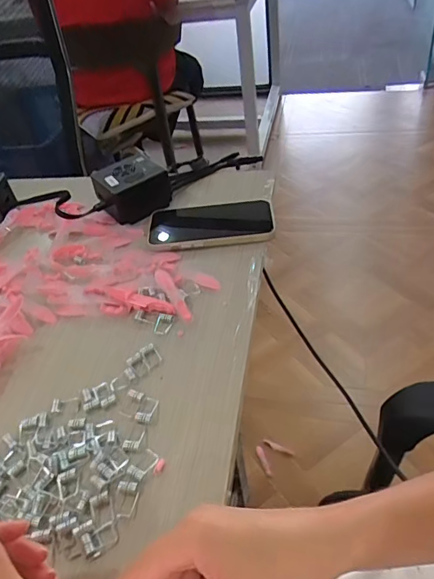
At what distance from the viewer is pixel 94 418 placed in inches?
14.64

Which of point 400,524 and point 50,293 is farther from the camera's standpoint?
point 50,293

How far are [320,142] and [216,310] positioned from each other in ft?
6.37

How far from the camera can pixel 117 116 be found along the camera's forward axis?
1534 mm

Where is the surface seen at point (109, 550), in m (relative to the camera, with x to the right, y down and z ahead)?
(-0.071, 0.172, 0.305)

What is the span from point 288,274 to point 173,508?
123.8 cm

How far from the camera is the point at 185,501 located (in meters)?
0.32

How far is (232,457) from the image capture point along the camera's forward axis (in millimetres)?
340

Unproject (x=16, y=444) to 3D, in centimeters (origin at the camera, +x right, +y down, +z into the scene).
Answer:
(-15.6, 12.1, 36.2)

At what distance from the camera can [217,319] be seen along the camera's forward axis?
0.43m

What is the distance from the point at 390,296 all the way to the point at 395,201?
0.52 meters

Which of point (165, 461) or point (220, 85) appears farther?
point (220, 85)

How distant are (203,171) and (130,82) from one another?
0.96m

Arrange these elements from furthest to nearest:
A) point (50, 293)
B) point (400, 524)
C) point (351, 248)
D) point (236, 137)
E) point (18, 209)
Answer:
point (236, 137) → point (351, 248) → point (18, 209) → point (50, 293) → point (400, 524)

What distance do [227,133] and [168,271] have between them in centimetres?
173.7

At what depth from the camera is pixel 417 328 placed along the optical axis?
131.7cm

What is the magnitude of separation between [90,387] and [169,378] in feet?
0.22

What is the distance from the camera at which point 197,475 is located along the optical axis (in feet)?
1.09

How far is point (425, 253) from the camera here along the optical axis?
4.915 ft

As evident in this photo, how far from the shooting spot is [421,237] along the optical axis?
1539mm

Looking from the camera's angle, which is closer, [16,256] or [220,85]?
[16,256]

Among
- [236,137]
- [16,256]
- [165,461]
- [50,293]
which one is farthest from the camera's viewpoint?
[236,137]

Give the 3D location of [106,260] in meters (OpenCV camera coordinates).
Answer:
(-0.122, -0.031, 0.510)
